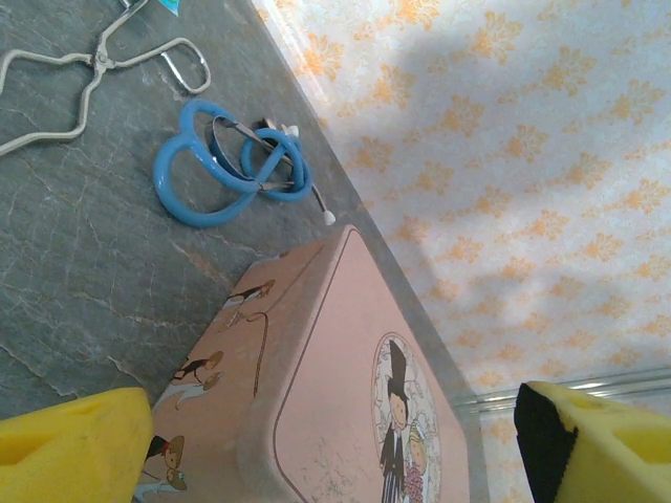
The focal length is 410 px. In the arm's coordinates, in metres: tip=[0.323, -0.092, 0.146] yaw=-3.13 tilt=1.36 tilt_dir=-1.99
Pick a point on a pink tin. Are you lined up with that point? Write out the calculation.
Pink tin: pixel (306, 397)
Where the gripper would land if lowered vertically: (0, 461)
Offset right in the image: about 0.063 m
Offset up in the image: about 0.027 m
Image right, in the arm's axes = (cos(yaw), sin(yaw)) = (cos(-3.13), sin(-3.13)) = (-1.000, -0.012)
Image up, in the arm's axes = (-sin(yaw), cos(yaw)) = (0.012, -1.000)
Move = offset right * image right + offset up * image up = 0.063 * (-1.000, -0.012) + 0.027 * (0.012, -1.000) = (-0.063, -0.028) m
Target = tip + move = (0.323, -0.092) + (-0.063, -0.028) = (0.260, -0.120) m
Length of the move = sqrt((-0.063)^2 + (-0.028)^2) = 0.069 m
Lined up (within 0.02 m)? 0.069 >= 0.02, so no
